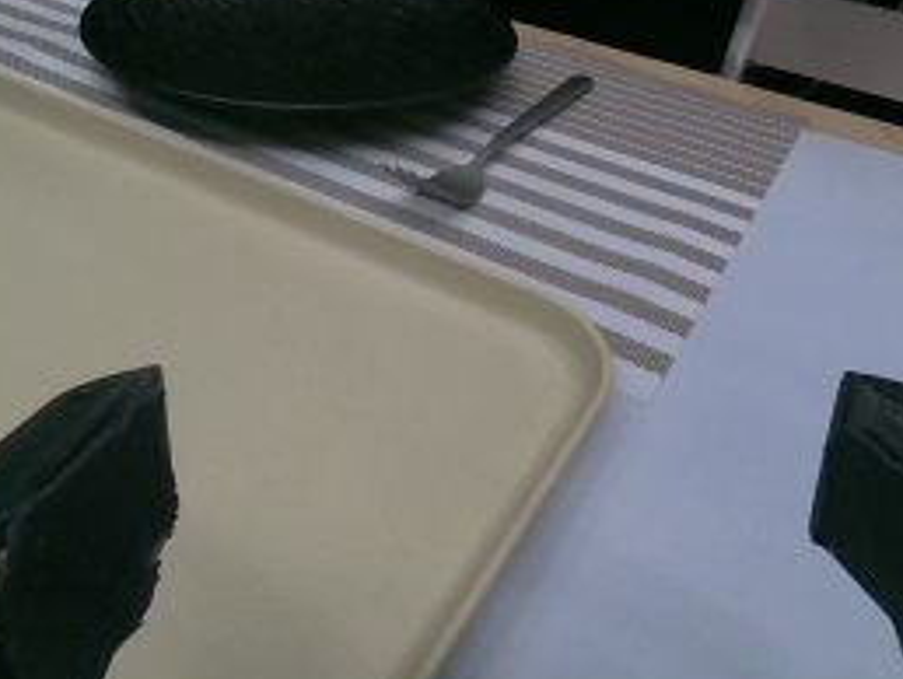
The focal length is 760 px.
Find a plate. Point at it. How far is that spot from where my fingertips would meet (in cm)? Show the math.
Where the fingertips would meet: pixel (475, 411), depth ≈ 11.2 cm
Plate: pixel (239, 33), depth ≈ 38.8 cm
Forward = object depth - fingertip depth = 38.8 - 11.2 = 27.6 cm
Right of the fingertips ≈ -9.9 cm
Down from the fingertips ≈ -17.7 cm
Distance = √(forward² + right² + down²) = √(27.6² + (-9.9)² + (-17.7)²) = 34.2 cm
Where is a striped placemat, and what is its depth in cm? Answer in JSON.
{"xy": [614, 211], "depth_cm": 30.2}
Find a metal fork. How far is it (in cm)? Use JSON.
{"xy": [456, 183], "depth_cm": 30.1}
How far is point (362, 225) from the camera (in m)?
0.255
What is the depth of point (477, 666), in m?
0.159
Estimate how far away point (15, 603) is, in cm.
6.0
